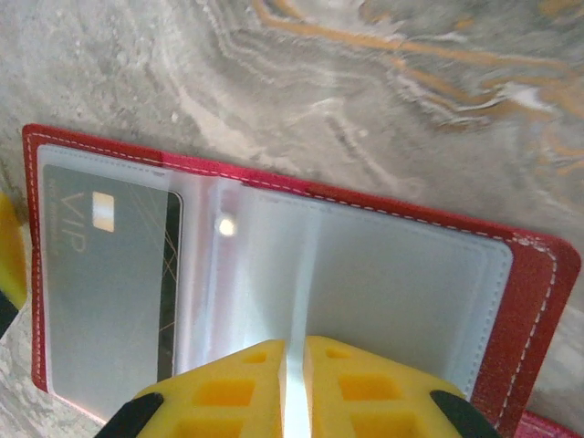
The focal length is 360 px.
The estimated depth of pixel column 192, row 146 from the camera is 10.0 centimeters.
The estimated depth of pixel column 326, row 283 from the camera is 9.1 centimeters.
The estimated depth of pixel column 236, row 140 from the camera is 9.4 centimeters.
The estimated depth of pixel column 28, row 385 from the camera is 15.8 centimeters.
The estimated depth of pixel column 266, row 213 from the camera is 9.4 centimeters.
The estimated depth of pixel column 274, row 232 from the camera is 9.4 centimeters.
